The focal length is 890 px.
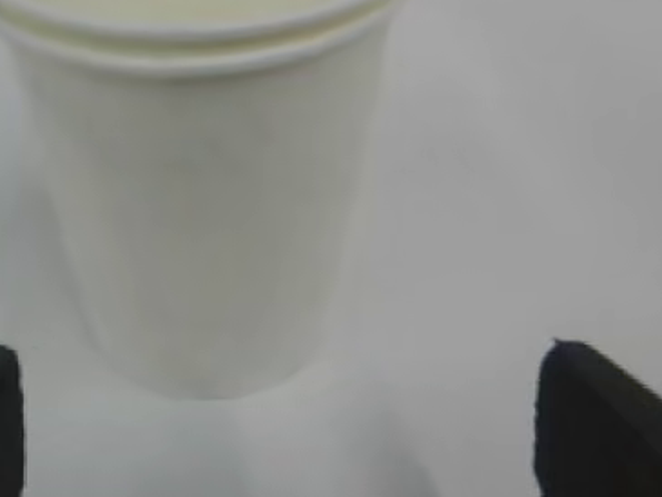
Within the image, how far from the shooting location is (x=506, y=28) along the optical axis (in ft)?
0.990

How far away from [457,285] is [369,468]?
0.177 ft

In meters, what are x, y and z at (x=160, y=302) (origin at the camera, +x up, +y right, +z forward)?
(-0.009, -0.030, 0.155)

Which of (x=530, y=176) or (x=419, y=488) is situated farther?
(x=530, y=176)

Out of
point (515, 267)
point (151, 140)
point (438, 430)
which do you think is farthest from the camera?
point (515, 267)

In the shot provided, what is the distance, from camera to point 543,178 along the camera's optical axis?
0.776ft

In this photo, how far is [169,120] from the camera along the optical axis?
123 mm

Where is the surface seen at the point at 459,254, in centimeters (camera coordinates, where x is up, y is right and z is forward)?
(-0.1, 3.0, 21.1)

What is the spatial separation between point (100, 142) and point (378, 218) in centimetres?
10.1

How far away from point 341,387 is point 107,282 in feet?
0.166

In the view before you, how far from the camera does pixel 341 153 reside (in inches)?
6.07

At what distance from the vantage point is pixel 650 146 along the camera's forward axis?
252mm

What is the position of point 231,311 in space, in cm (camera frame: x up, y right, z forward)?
(-1.1, -1.7, 15.5)

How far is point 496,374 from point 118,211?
0.085m

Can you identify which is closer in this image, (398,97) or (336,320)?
(336,320)

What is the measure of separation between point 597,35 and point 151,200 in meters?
0.213

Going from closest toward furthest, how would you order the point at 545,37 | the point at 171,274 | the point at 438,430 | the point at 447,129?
the point at 171,274, the point at 438,430, the point at 447,129, the point at 545,37

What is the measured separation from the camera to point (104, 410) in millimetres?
168

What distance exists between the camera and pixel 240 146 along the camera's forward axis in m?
0.128

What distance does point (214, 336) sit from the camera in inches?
6.33

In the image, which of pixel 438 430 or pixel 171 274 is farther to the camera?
pixel 438 430

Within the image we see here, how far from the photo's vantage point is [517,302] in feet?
0.657

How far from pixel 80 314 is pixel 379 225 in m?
0.074
